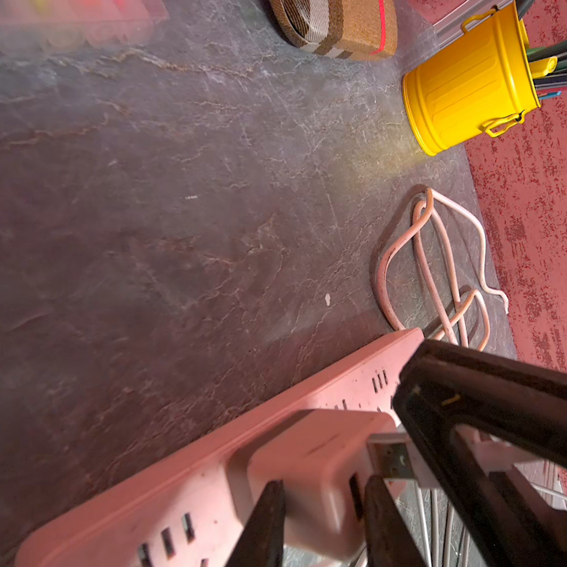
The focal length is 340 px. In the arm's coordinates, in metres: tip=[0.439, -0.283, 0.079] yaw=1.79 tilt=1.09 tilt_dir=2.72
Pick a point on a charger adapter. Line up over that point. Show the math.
Charger adapter: at (304, 457)
Spot straight below the gripper: (324, 494)
Offset right in the image ≈ -0.003 m
Offset up in the image ≈ 0.009 m
Image right, in the arm's axes = (cos(yaw), sin(yaw)) = (cos(1.79), sin(1.79)) = (-0.217, 0.976)
Image up, in the arm's axes = (-sin(yaw), cos(yaw)) = (-0.976, -0.217)
Move = offset right × image right + offset up × image up = -0.003 × (-0.217, 0.976) + 0.009 × (-0.976, -0.217) = (-0.008, -0.005) m
Goal = tip + move = (0.439, -0.283) + (-0.008, -0.005) = (0.431, -0.288) m
Length of the move = √((-0.008)² + (-0.005)²) = 0.009 m
Already lined up (within 0.02 m)? 0.009 < 0.02, so yes
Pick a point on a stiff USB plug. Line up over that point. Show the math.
Stiff USB plug: at (389, 458)
Spot straight below the gripper: (324, 494)
Offset right in the image ≈ 0.014 m
Offset up in the image ≈ 0.008 m
Image right, in the arm's axes = (cos(yaw), sin(yaw)) = (cos(1.79), sin(1.79)) = (-0.217, 0.976)
Image up, in the arm's axes = (-sin(yaw), cos(yaw)) = (-0.976, -0.217)
Move = offset right × image right + offset up × image up = 0.014 × (-0.217, 0.976) + 0.008 × (-0.976, -0.217) = (-0.011, 0.012) m
Goal = tip + move = (0.439, -0.283) + (-0.011, 0.012) = (0.428, -0.271) m
Length of the move = √((-0.011)² + 0.012²) = 0.016 m
Already lined up (within 0.02 m)? 0.016 < 0.02, so yes
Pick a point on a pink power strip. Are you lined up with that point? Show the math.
Pink power strip: at (157, 500)
Spot straight below the gripper: (324, 494)
Offset right in the image ≈ -0.028 m
Offset up in the image ≈ -0.002 m
Image right, in the arm's axes = (cos(yaw), sin(yaw)) = (cos(1.79), sin(1.79)) = (-0.217, 0.976)
Image up, in the arm's axes = (-sin(yaw), cos(yaw)) = (-0.976, -0.217)
Move = offset right × image right + offset up × image up = -0.028 × (-0.217, 0.976) + (-0.002) × (-0.976, -0.217) = (0.008, -0.027) m
Goal = tip + move = (0.439, -0.283) + (0.008, -0.027) = (0.447, -0.310) m
Length of the move = √(0.008² + (-0.027)²) = 0.028 m
Lined up (within 0.02 m)? 0.028 ≥ 0.02, so no
